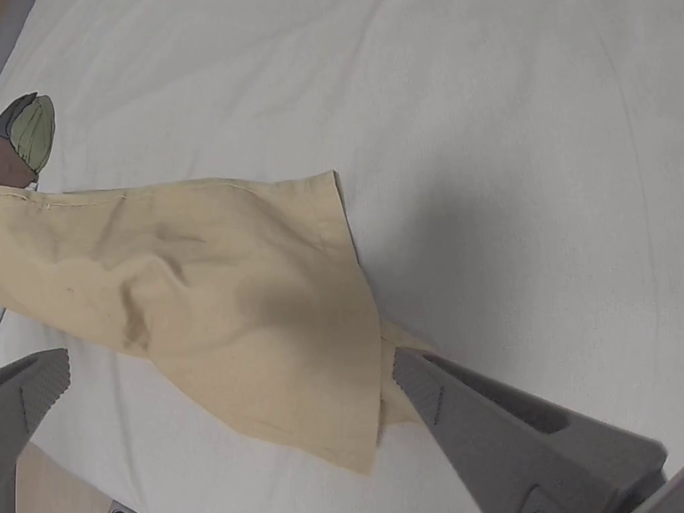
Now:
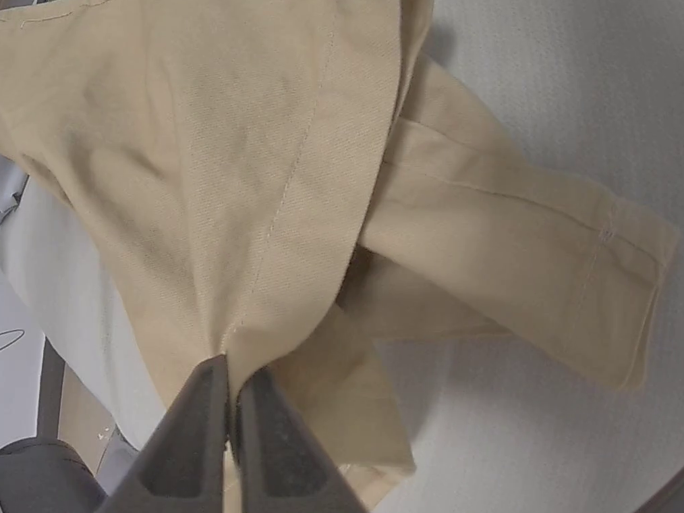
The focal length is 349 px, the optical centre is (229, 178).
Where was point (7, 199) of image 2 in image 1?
out of view
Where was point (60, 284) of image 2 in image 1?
[67, 413]
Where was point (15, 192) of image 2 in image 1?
out of view
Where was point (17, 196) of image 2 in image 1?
out of view
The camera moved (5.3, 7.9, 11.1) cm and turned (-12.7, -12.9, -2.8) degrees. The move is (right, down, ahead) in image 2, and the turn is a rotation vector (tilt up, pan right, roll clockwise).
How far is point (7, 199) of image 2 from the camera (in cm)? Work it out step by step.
In image 1: out of view, so can't triangulate
Depth by eye ~ 48.7 cm
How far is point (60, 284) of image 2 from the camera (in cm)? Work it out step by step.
In image 1: (67, 413)
Lens distortion: too large to triangulate
Depth by eye ~ 32.3 cm
